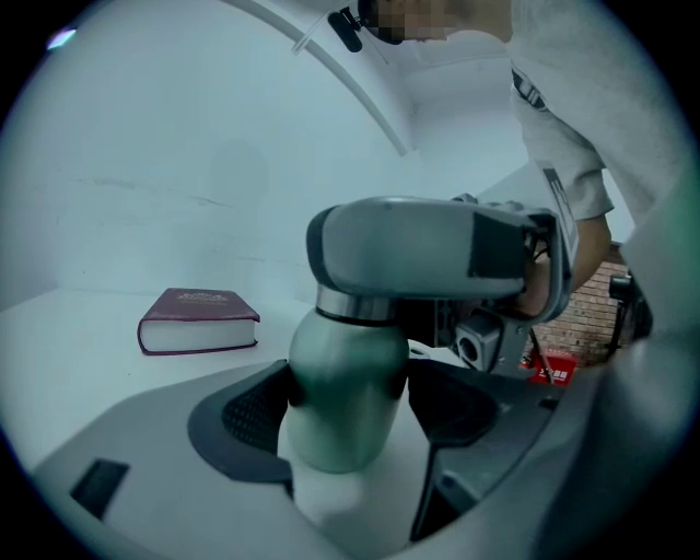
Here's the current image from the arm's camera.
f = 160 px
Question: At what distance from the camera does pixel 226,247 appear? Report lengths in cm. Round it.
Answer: 44 centimeters

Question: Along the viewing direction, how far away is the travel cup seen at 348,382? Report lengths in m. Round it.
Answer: 0.08 meters

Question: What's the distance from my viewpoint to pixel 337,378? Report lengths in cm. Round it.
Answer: 8 centimeters

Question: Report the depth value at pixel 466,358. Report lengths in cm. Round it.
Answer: 10 centimeters

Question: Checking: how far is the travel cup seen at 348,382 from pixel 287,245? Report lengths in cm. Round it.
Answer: 61 centimeters

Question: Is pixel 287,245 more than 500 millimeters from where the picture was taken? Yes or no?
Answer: Yes

